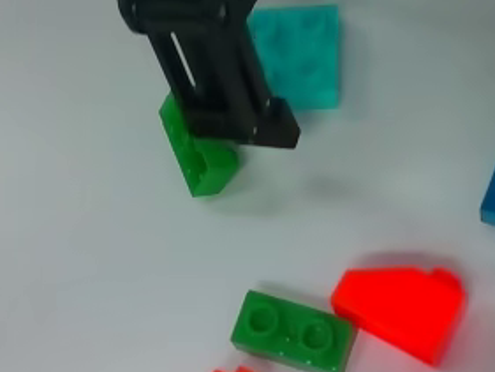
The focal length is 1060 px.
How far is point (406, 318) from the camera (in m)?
0.285
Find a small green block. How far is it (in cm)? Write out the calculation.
Pixel: (279, 330)
Endpoints: (239, 317), (350, 352)
Size in pixels = sqrt((350 - 239)^2 + (352 - 317)^2) = 116 px
True size: about 3.2 cm
Depth = focal length * true size / size in pixels = 1060 * 3.2 / 116 = 29.2 cm
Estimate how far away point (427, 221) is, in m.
0.309
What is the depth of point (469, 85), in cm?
32.5
